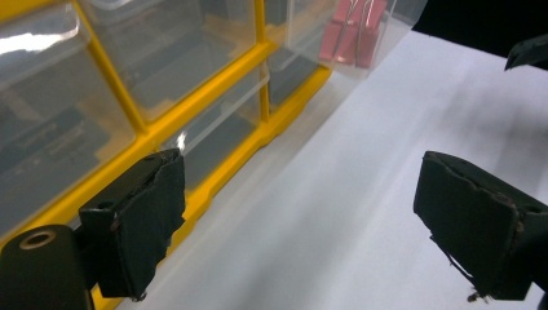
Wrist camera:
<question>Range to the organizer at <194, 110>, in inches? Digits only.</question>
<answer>7.8</answer>
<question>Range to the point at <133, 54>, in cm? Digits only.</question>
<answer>14.7</answer>
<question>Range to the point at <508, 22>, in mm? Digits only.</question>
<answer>944</answer>
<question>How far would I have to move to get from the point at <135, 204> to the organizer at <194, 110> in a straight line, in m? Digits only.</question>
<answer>0.140</answer>
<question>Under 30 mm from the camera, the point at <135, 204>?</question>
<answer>no</answer>
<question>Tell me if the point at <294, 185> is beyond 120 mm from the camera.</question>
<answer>yes</answer>
